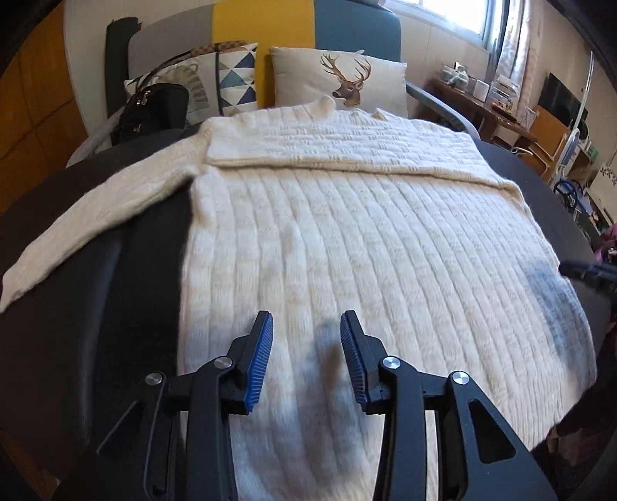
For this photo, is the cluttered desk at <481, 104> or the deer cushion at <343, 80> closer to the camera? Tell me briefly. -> The deer cushion, by the look of it.
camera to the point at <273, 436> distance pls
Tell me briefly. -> That's 96 mm.
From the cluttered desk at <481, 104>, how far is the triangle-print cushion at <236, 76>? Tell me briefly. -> I get 1158 mm.
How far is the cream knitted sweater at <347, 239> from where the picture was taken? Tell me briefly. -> Roughly 175 mm from the viewpoint.
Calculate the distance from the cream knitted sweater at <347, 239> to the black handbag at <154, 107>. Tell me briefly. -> My estimate is 736 mm.
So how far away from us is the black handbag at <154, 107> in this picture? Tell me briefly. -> It's 503 mm away.
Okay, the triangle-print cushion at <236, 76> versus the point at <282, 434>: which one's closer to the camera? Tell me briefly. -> The point at <282, 434> is in front.
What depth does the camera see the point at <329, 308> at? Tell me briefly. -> Looks like 141 mm.
